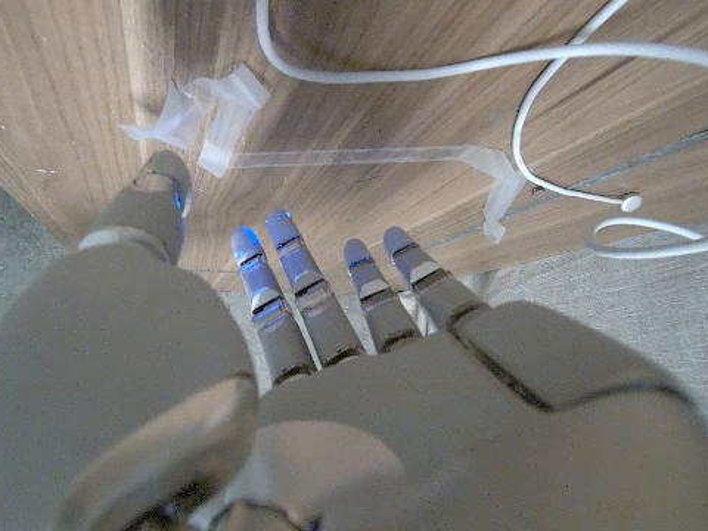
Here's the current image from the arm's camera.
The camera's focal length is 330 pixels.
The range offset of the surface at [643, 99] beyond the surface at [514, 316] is 14.1 centimeters.
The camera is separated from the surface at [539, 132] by 24.0 centimeters.
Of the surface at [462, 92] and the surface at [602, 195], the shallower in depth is the surface at [462, 92].
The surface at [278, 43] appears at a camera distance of 14.5 centimeters.
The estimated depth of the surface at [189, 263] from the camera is 49.8 centimeters.
